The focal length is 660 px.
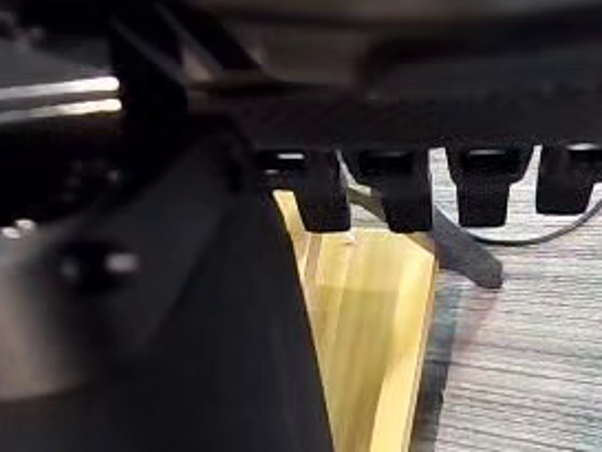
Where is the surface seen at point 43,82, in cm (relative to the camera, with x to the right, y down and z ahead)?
(-1.9, -1.0, 5.6)

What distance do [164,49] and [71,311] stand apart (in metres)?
0.023

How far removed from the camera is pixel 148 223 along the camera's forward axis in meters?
0.050

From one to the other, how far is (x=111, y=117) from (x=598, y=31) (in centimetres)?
3.7

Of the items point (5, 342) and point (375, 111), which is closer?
point (5, 342)

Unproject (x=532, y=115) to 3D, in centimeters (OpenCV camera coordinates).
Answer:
(2.4, -1.1, 6.7)

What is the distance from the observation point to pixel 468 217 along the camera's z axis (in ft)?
0.366

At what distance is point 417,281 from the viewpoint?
1.800 ft

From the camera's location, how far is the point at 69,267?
4.6cm

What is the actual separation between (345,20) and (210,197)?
17mm

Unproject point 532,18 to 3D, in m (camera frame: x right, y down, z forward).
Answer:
(0.017, -0.015, 0.048)

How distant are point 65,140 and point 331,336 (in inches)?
20.40

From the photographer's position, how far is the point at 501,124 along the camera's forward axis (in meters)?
0.069

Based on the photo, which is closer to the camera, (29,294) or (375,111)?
(29,294)

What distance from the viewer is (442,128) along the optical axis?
0.070 meters

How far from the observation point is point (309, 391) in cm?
6.5

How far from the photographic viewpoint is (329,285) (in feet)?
1.886

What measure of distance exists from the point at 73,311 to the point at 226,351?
0.013 meters

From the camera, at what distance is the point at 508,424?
56.5 centimetres
